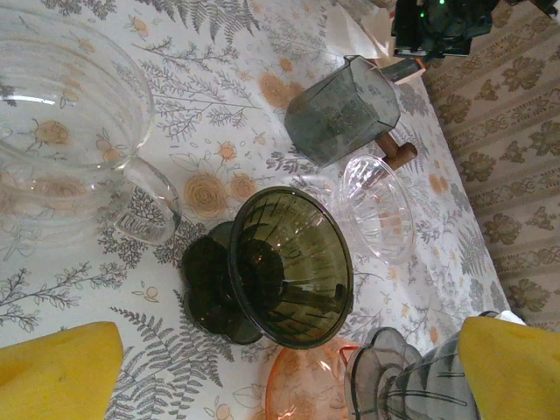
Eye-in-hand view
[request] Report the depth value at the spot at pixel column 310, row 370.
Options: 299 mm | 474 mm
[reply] 299 mm
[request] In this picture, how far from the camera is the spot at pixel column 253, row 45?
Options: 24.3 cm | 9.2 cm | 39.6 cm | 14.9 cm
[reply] 39.6 cm
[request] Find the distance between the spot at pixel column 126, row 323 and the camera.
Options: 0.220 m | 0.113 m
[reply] 0.220 m
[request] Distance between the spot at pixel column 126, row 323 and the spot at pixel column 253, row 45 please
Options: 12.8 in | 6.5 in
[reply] 12.8 in
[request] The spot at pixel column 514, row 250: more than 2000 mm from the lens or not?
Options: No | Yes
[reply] No
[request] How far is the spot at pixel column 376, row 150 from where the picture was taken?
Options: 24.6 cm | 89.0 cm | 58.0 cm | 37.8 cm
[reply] 37.8 cm
